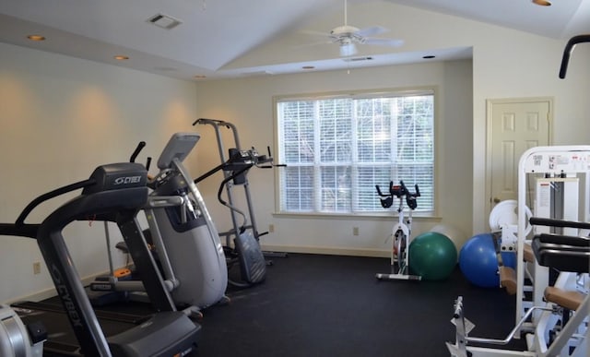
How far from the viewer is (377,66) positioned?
18.9 feet

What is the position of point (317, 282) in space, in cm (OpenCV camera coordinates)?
(25, 116, 486)

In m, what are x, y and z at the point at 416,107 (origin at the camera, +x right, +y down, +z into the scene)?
(1.58, -0.92, 5.66)

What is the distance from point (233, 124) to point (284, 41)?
136cm

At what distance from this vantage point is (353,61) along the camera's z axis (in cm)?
541

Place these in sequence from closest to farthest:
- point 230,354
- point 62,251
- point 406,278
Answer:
point 62,251
point 230,354
point 406,278

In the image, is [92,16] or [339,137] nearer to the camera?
[92,16]

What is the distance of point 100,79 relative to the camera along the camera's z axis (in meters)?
5.06

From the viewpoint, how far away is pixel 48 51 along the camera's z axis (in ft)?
14.6

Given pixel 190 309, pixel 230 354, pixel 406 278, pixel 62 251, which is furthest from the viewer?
pixel 406 278

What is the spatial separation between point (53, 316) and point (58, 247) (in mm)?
1688

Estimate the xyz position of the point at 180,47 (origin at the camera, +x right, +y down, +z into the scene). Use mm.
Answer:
(-1242, -1417, 4715)

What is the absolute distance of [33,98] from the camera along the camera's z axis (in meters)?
4.35

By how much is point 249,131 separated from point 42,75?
9.12 ft

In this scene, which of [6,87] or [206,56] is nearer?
[6,87]

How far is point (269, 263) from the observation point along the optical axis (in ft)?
18.7

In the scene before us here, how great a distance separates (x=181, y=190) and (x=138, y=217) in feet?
5.97

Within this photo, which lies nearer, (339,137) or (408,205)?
(408,205)

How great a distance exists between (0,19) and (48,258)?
218 centimetres

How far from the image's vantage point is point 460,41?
4762 mm

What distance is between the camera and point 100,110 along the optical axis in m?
5.07

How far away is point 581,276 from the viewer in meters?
2.91

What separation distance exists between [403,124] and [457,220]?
141 centimetres
